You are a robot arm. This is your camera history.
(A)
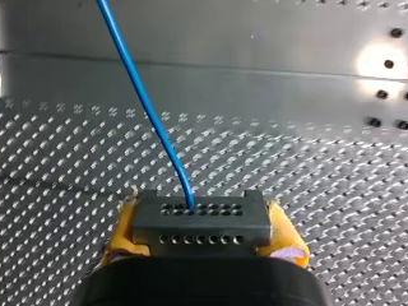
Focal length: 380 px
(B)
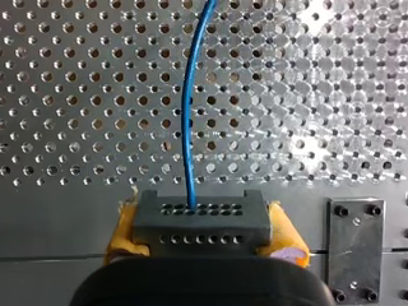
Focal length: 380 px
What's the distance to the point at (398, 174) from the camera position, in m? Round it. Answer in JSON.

{"result_m": 0.36}

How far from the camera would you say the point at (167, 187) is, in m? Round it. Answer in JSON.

{"result_m": 0.34}

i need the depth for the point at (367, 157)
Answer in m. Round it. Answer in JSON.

{"result_m": 0.35}

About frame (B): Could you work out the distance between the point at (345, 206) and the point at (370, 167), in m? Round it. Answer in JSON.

{"result_m": 0.04}

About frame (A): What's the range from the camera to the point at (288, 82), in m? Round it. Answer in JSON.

{"result_m": 0.41}

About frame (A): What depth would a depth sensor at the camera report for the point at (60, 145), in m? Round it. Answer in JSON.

{"result_m": 0.45}

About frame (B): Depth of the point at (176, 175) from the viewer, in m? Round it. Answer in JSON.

{"result_m": 0.34}

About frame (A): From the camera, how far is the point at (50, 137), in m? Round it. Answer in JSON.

{"result_m": 0.44}

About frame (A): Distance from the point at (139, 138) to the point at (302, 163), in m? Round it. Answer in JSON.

{"result_m": 0.19}

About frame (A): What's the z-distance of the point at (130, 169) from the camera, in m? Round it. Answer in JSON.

{"result_m": 0.45}

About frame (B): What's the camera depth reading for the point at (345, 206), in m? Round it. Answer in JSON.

{"result_m": 0.35}

